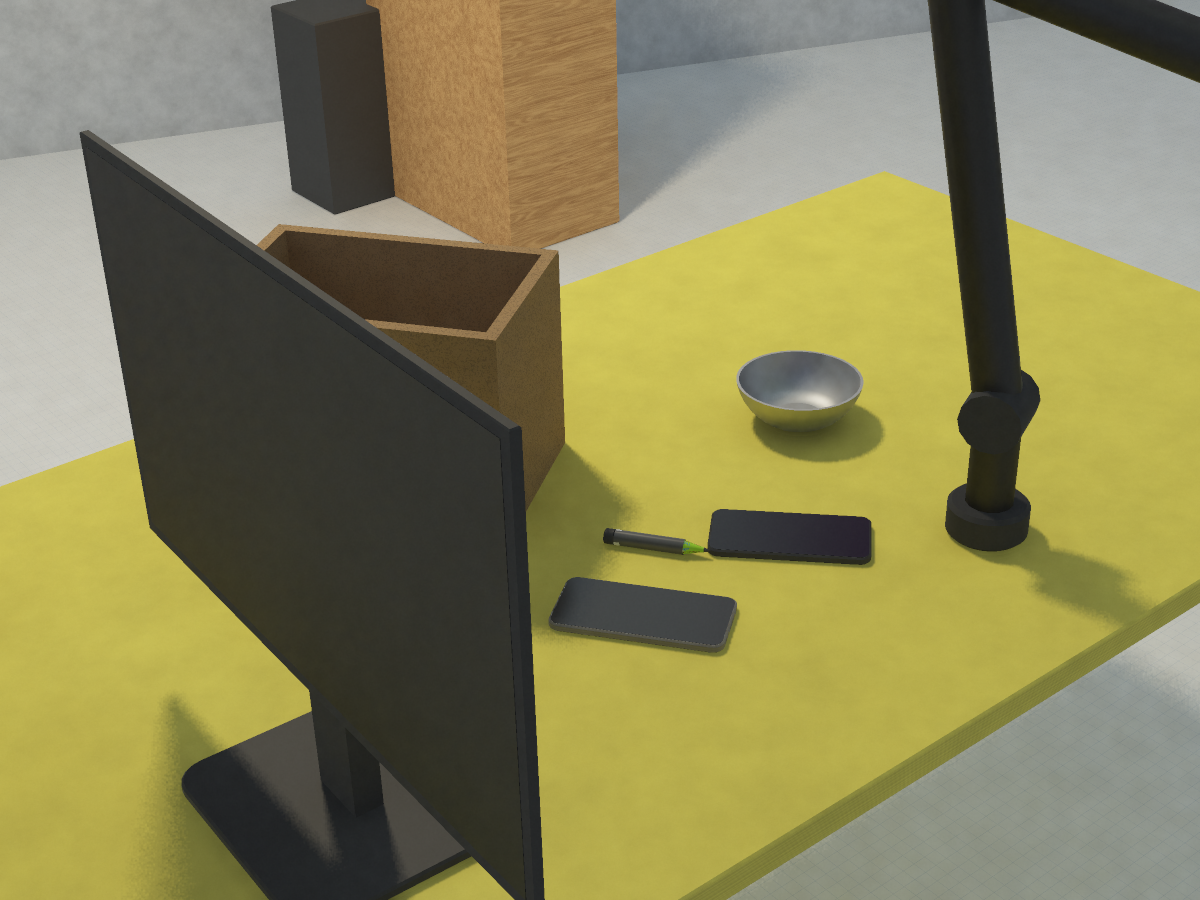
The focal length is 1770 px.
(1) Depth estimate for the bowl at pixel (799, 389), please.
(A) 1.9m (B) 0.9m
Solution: A
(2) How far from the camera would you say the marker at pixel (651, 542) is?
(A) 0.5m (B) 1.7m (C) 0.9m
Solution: B
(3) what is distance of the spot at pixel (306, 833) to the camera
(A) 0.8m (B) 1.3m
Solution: B
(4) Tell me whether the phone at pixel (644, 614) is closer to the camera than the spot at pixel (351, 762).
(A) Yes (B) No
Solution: B
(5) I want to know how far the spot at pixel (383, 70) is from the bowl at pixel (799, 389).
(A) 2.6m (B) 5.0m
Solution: A
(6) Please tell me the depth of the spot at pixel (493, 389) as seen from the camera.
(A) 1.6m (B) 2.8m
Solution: A
